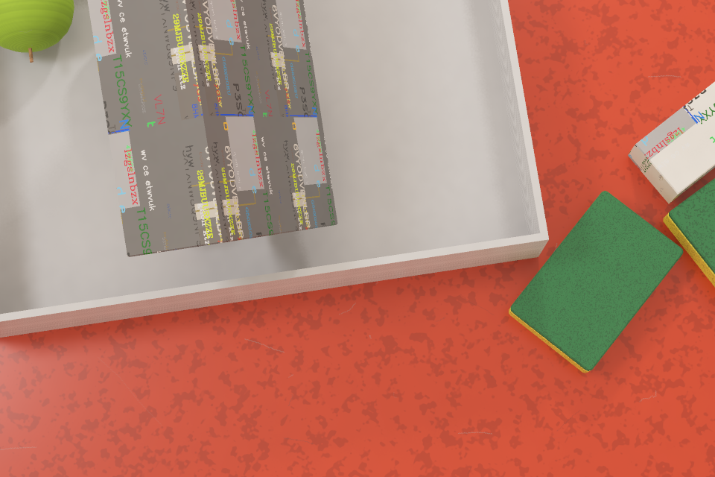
Input: What distance is the surface at (327, 185) from the camera at (centimetres)? Digits only.
Output: 94.8
Input: What depth does the camera see the sponge @ (595, 282) at (centimetres)? Digits only.
Output: 96.2
Input: What's the depth of the surface at (415, 27) in this frame (centimetres)? Digits only.
Output: 102.0
Input: Please determine how far apart the surface at (54, 67) and the sponge @ (595, 282) are. [centimetres] Digits only.
Output: 42.4
Input: What distance separates the surface at (54, 67) from the camera (centimetres)? Digits only.
Output: 102.4
Input: Judge whether the surface at (409, 152) lies more than 50 centimetres away from the camera. (Y/N)
Output: Y
Input: Let me know the depth of the surface at (53, 243). [centimetres] Digits only.
Output: 100.2
